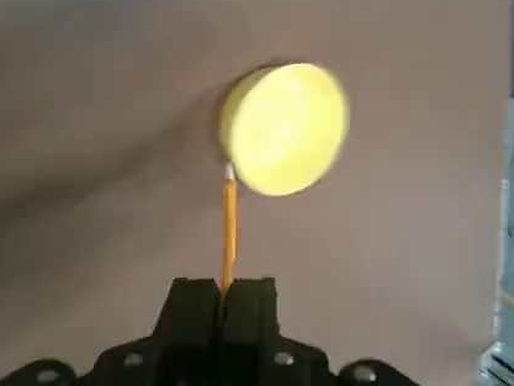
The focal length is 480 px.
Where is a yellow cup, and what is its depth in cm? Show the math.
Location: (282, 131)
Edges: (227, 155), (345, 98)
Size in the image = sqrt((345 - 227)**2 + (155 - 98)**2) = 131 px
True size ~ 12.0 cm
Depth = focal length * true size / size in the image = 480 * 12.0 / 131 = 44.0 cm
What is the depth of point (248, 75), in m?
0.418
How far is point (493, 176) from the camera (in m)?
0.695
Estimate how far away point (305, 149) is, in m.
0.459
